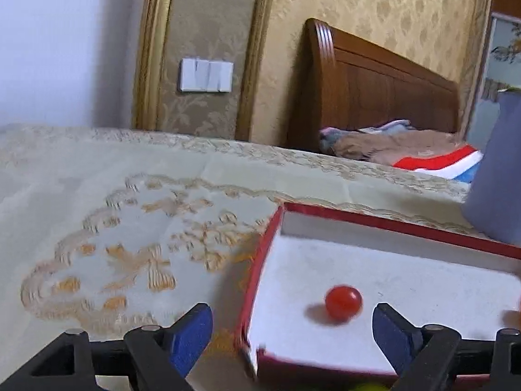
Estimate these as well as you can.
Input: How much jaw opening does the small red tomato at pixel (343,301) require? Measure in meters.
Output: I'd put it at 0.028 meters.
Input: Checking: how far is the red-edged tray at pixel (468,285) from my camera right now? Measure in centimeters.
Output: Depth: 32.5 centimeters.
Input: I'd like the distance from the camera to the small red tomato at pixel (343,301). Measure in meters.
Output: It's roughly 0.247 meters from the lens.
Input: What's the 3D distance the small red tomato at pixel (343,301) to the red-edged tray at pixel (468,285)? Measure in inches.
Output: About 6.5 inches.
